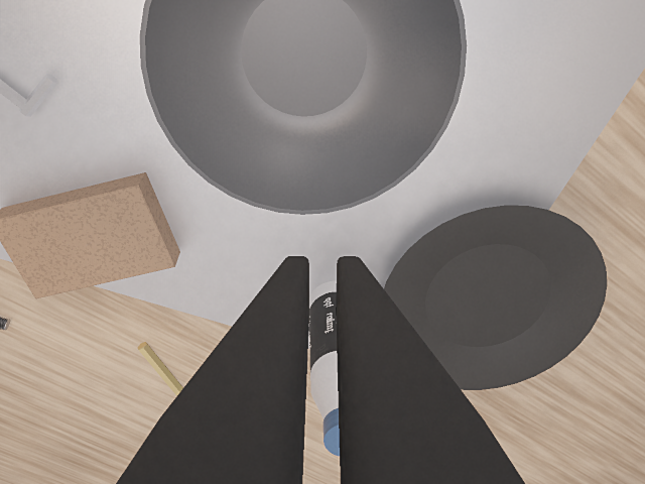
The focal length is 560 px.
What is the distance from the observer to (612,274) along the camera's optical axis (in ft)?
1.499

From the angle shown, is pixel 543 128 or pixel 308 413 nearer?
pixel 543 128

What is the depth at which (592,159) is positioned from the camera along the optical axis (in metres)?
0.405

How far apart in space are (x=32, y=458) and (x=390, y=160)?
1.479ft

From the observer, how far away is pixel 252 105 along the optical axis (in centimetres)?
36.9

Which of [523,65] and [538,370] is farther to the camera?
[538,370]

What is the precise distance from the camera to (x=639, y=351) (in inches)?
19.68

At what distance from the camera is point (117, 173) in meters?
0.394

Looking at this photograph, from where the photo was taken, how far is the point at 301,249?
0.431m

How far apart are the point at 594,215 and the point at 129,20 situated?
35.6cm

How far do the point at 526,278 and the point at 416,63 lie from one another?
202 millimetres

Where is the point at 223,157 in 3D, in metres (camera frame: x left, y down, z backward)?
(0.064, -0.054, -0.360)

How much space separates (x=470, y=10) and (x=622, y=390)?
382mm

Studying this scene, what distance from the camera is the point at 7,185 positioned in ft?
1.297

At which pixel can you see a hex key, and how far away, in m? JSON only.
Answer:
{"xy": [160, 367], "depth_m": 0.478}

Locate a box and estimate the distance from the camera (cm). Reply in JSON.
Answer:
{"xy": [89, 236], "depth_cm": 39.2}

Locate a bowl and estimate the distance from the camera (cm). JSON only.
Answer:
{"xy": [303, 93], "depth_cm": 36.7}

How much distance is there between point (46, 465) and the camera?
21.44 inches

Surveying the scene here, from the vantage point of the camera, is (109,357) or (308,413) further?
(308,413)

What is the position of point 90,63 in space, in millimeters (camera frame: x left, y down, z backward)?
(148, -114, -356)

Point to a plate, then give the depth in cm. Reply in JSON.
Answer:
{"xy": [501, 292], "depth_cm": 45.4}
